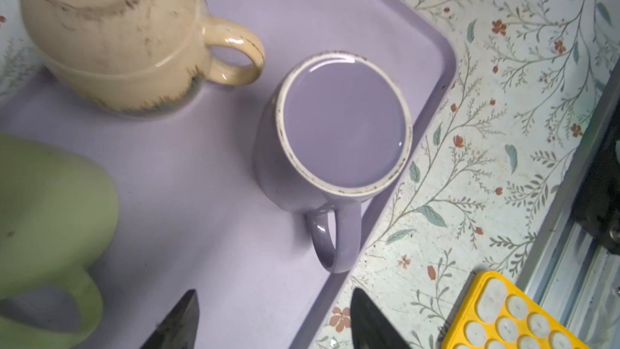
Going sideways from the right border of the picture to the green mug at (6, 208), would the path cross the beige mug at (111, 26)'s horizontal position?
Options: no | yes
yes
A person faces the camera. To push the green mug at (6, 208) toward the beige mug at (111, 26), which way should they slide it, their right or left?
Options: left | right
left
